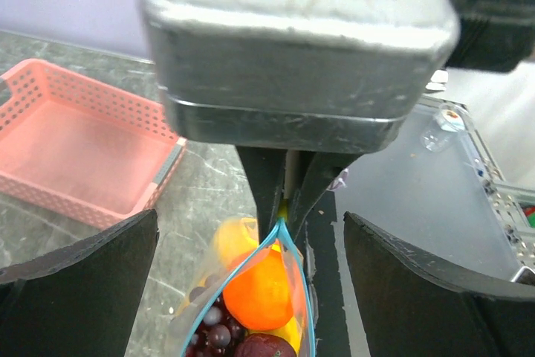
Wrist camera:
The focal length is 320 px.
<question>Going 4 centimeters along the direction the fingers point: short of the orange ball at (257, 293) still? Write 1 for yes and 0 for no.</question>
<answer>0</answer>
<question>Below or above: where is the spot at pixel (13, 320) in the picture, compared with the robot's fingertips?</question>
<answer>below</answer>
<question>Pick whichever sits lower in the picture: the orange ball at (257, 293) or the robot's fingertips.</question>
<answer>the orange ball at (257, 293)</answer>
